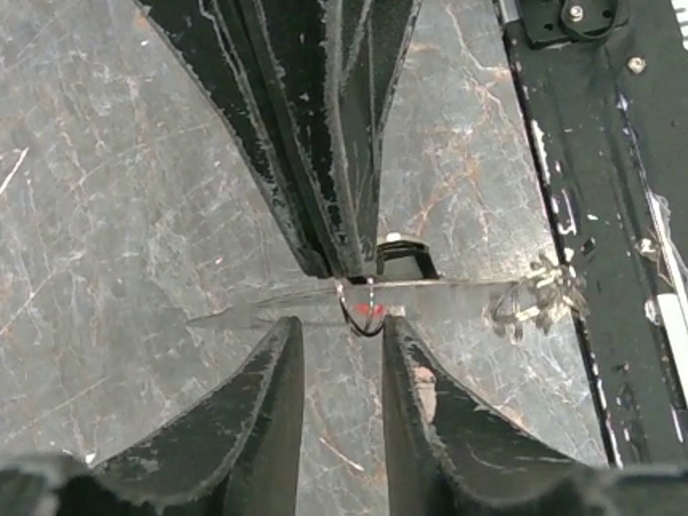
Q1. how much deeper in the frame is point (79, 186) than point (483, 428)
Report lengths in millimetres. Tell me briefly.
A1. The gap is 429 mm.

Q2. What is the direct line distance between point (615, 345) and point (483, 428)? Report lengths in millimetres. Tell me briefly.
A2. Just about 370 mm.

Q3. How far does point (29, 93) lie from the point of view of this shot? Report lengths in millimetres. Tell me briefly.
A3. About 545 mm.

